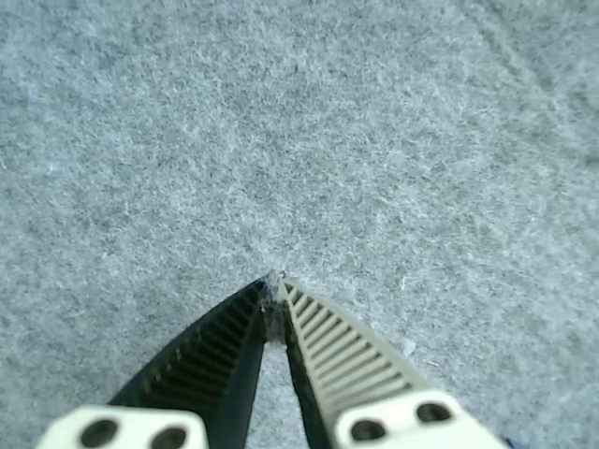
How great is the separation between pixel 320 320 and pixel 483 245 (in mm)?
76

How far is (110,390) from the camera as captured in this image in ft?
0.546

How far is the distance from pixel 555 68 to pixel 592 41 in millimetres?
14

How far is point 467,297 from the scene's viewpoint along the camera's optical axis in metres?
0.157

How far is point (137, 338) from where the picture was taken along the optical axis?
0.161 m

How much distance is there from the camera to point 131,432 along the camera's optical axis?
7.0 centimetres

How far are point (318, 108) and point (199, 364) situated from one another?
0.089 m

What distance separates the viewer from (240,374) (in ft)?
0.319

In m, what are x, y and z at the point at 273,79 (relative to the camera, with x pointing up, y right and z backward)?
(0.048, -0.008, -0.139)

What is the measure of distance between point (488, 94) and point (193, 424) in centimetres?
13.1

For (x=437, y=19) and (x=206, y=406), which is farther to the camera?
(x=437, y=19)

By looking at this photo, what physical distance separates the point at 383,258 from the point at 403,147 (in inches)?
1.57

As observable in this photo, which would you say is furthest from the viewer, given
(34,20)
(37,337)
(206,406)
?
(37,337)

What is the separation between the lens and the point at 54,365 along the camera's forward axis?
16.3 centimetres

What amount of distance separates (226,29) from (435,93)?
71mm

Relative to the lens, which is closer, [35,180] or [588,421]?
[35,180]

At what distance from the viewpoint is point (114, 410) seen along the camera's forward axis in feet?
0.247

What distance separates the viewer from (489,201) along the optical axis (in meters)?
0.149

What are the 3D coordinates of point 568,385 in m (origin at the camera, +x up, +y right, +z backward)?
(-0.063, 0.106, -0.166)

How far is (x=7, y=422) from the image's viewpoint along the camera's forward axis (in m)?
0.168

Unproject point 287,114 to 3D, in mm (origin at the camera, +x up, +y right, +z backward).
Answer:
(37, -4, -142)

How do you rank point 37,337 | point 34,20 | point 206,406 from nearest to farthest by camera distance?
point 206,406 → point 34,20 → point 37,337

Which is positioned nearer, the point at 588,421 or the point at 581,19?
the point at 581,19
